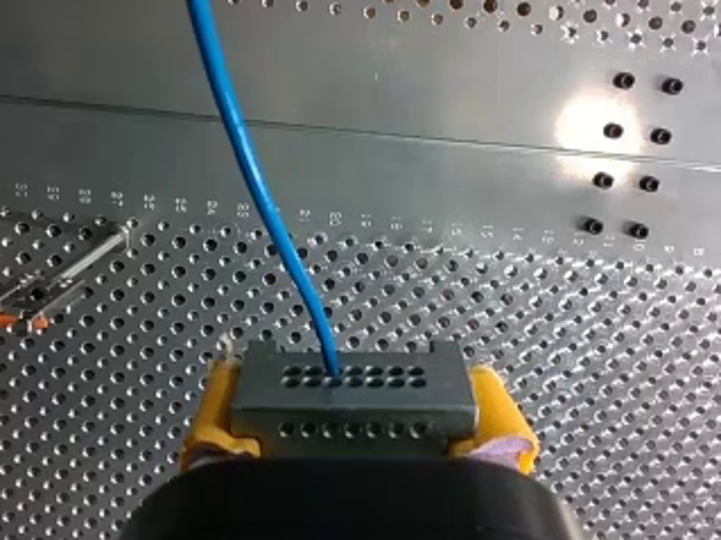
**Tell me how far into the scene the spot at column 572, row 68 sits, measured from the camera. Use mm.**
It's roughly 420 mm from the lens.

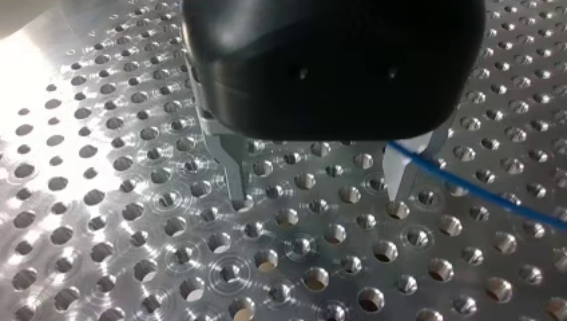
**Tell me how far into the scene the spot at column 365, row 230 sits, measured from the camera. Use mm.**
It's roughly 160 mm from the lens.

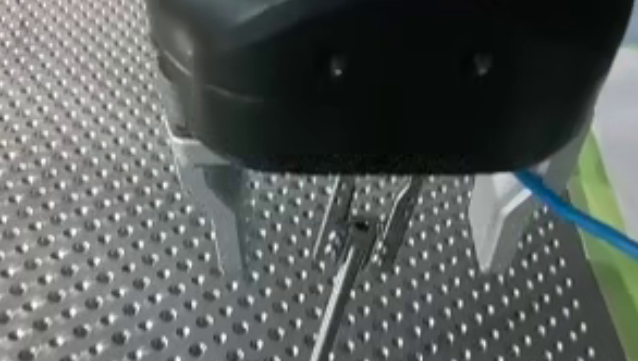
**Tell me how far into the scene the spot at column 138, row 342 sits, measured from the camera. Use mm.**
It's roughly 339 mm from the lens.

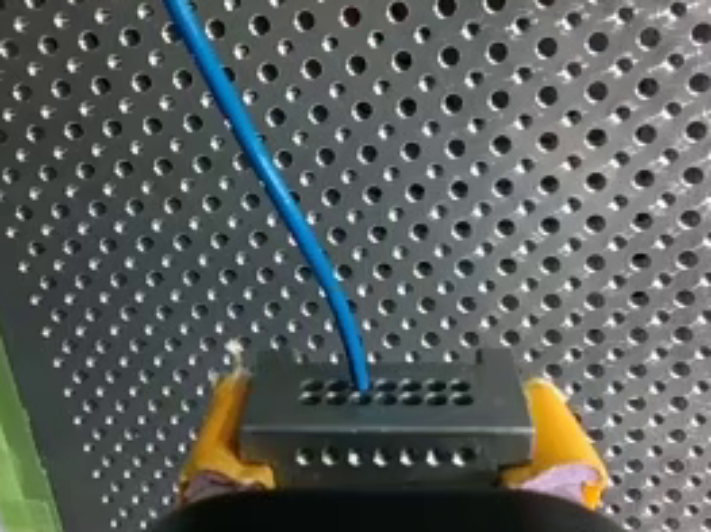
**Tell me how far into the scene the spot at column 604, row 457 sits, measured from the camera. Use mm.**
It's roughly 428 mm from the lens.

